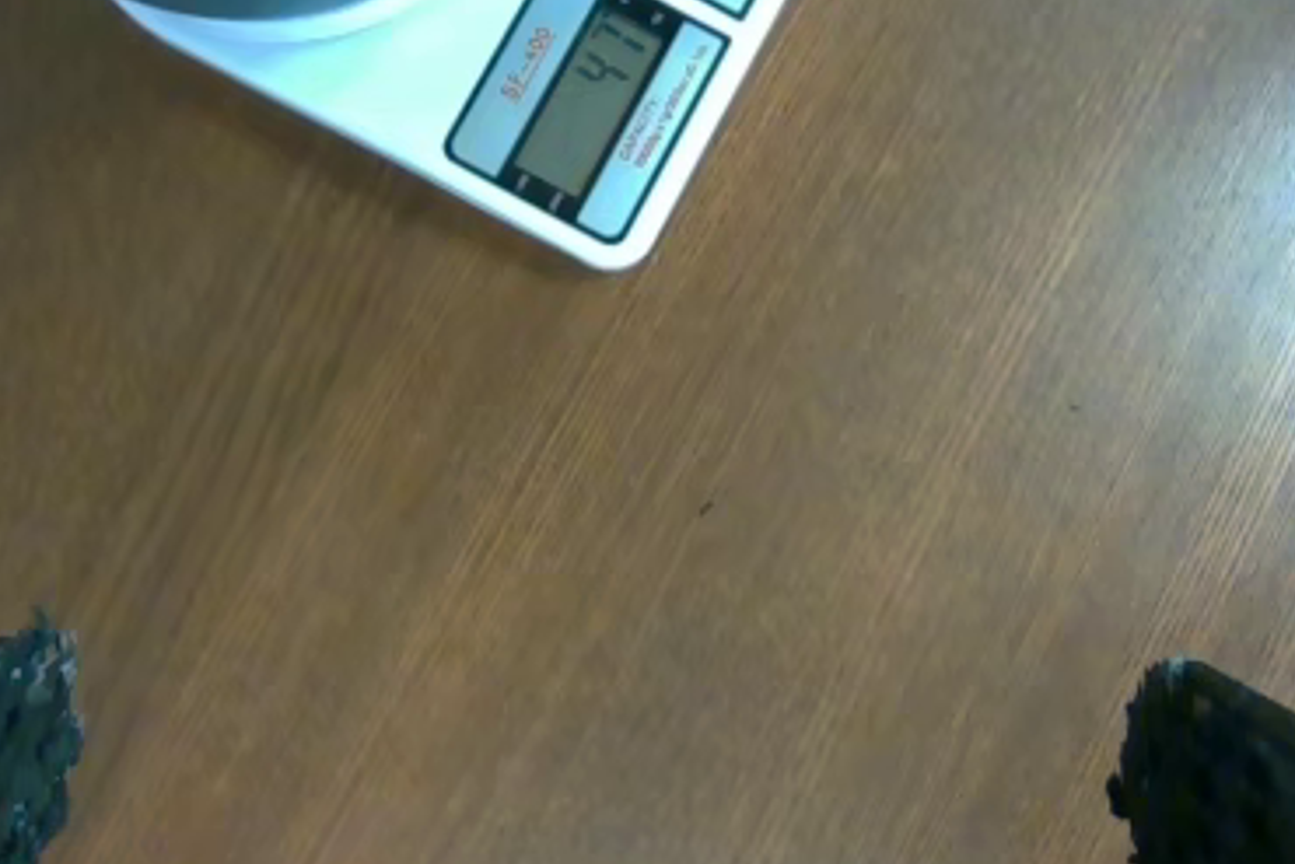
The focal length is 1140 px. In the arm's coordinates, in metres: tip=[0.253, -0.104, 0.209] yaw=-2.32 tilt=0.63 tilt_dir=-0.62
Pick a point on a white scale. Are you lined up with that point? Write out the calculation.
White scale: at (621, 64)
Where the gripper would land if lowered vertically: (684, 571)
Gap right in the picture ≈ -0.017 m
Gap up in the picture ≈ 0.139 m
Picture right, in the arm's axes = (cos(yaw), sin(yaw)) = (cos(-2.32), sin(-2.32)) = (-0.681, -0.732)
Picture up, in the arm's axes = (-sin(yaw), cos(yaw)) = (0.732, -0.681)
Move = gap right × picture right + gap up × picture up = -0.017 × (-0.681, -0.732) + 0.139 × (0.732, -0.681) = (0.113, -0.082) m
Target = tip + move = (0.253, -0.104) + (0.113, -0.082) = (0.366, -0.186) m
Length of the move = √(0.113² + (-0.082)²) = 0.140 m
Lined up (within 0.02 m)? 0.140 ≥ 0.02, so no
